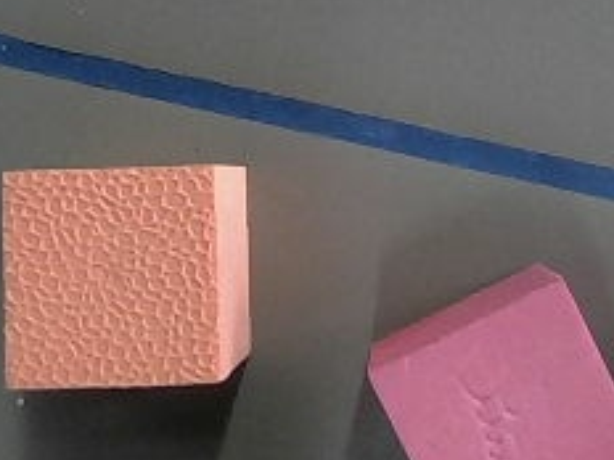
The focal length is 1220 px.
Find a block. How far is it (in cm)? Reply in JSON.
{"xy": [512, 424], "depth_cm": 33.3}
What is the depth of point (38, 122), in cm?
39.7
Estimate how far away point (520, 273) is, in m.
0.39
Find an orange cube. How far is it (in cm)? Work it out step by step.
Pixel: (125, 260)
Edges: (123, 170), (129, 384)
Size in the image = sqrt((129 - 123)^2 + (384 - 170)^2) = 214 px
Actual size: about 5.8 cm
Depth = focal length * actual size / size in the image = 1220 * 5.8 / 214 = 33.1 cm
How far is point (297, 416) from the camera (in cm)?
39.3
